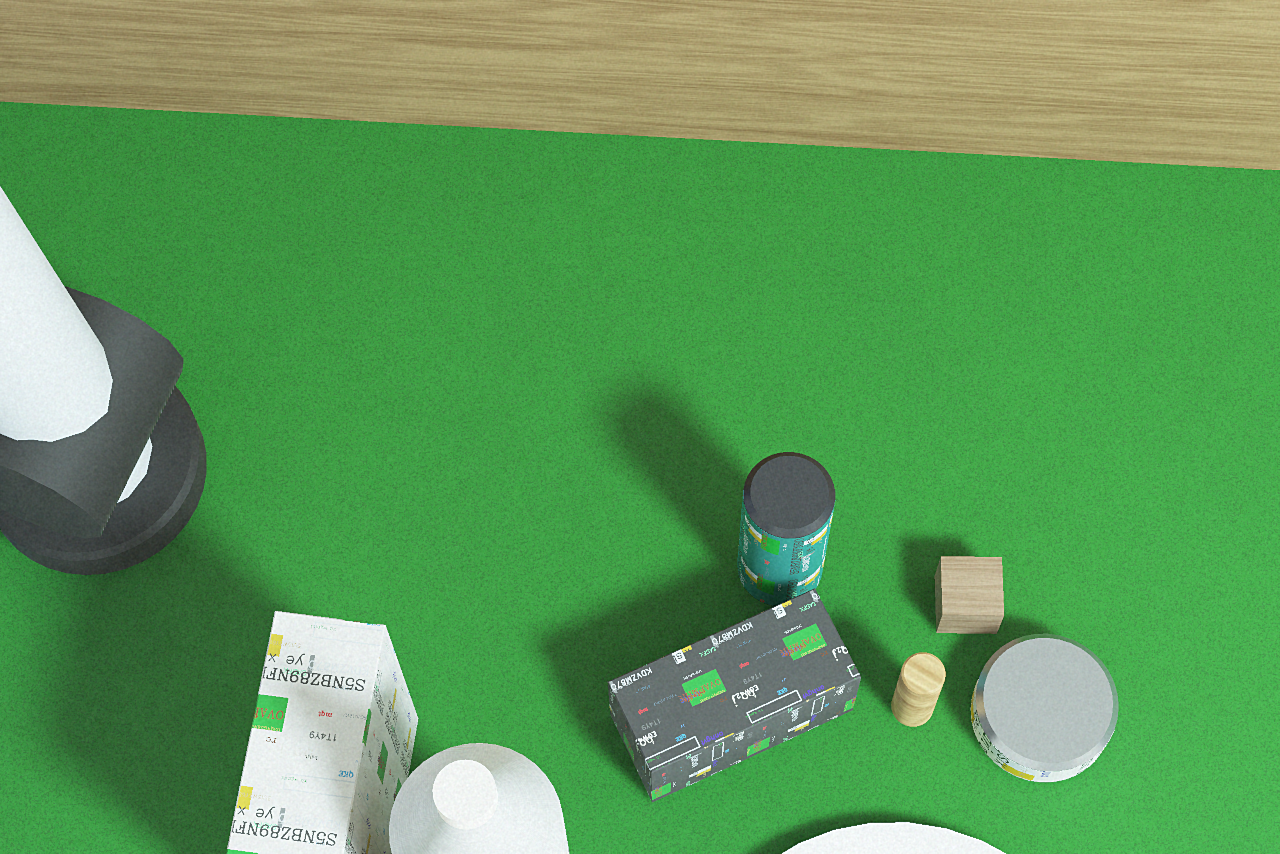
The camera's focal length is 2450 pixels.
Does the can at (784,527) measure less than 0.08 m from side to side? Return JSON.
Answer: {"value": true}
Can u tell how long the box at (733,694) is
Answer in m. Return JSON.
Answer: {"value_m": 0.14}
